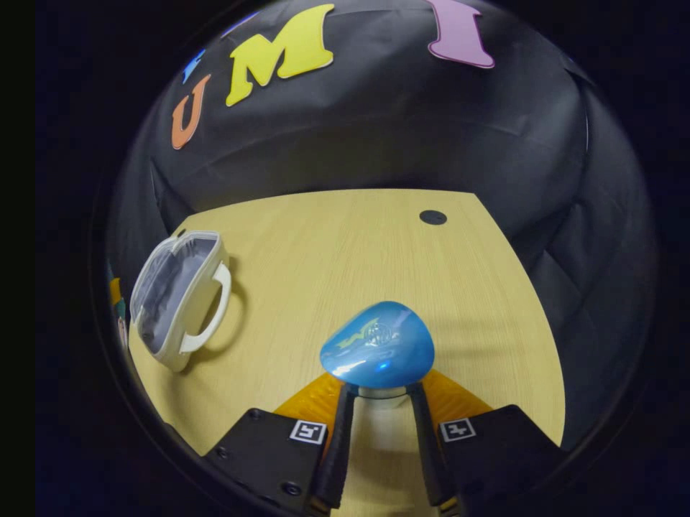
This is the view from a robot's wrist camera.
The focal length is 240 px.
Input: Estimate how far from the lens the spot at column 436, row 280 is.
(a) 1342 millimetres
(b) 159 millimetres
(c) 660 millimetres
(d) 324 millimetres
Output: (d)
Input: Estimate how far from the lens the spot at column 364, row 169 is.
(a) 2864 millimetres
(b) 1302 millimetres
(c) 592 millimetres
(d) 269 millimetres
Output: (c)
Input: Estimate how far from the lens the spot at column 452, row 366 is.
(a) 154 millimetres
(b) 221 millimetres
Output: (b)
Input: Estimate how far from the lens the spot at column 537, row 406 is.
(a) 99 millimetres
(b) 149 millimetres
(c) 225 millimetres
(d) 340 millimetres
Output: (b)
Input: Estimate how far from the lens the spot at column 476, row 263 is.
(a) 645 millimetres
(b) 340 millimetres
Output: (b)
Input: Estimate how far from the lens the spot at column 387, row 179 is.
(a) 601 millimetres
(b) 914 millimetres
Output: (a)
